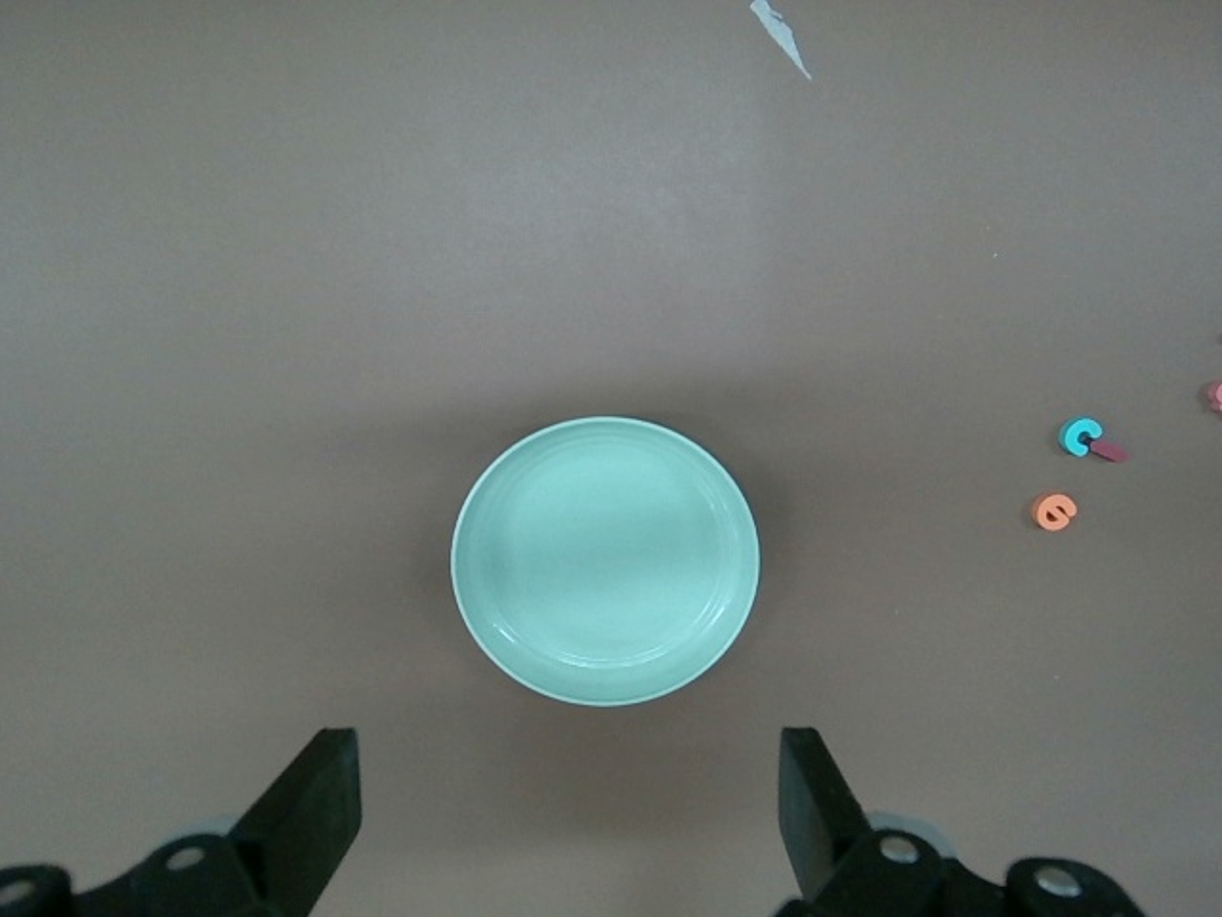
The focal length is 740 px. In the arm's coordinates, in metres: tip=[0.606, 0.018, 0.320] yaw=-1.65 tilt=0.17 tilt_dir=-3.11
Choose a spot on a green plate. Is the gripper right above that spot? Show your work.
Green plate: pixel (604, 558)
Spot straight below the gripper: (590, 435)
Offset right in the picture ≈ 0.007 m
Offset up in the picture ≈ -0.084 m
Picture right, in the arm's axes = (cos(yaw), sin(yaw)) = (cos(-1.65), sin(-1.65)) = (-0.079, -0.997)
Picture up, in the arm's axes = (-sin(yaw), cos(yaw)) = (0.997, -0.079)
Move = offset right × picture right + offset up × picture up = 0.007 × (-0.079, -0.997) + (-0.084) × (0.997, -0.079) = (-0.084, 0.000) m
New position = tip + move = (0.606, 0.018) + (-0.084, 0.000) = (0.522, 0.018) m
Distance to move = √((-0.084)² + 0.000²) = 0.084 m
Lined up (within 0.02 m)? 0.084 ≥ 0.02, so no
